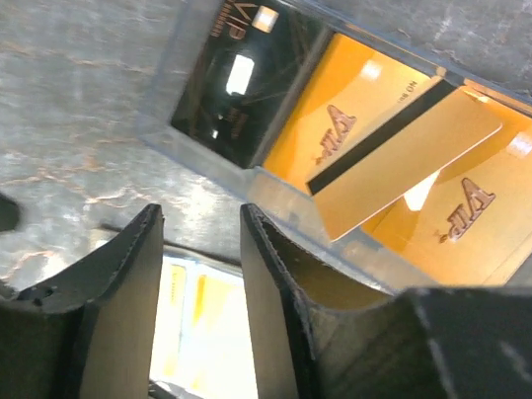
Q1. Is the width of the black credit card seen at 266,40 above 10 centimeters?
[a] No
[b] Yes
A1. [a] No

Q2. Quick question, how long is the black credit card seen at 266,40?
[a] 4.2 centimeters
[b] 8.4 centimeters
A2. [b] 8.4 centimeters

Q3. If I drew a straight line from the orange-gold credit card seen at 467,225 to the black credit card seen at 266,40, how long would it be?
[a] 28.8 centimeters
[b] 62.6 centimeters
[c] 13.3 centimeters
A3. [c] 13.3 centimeters

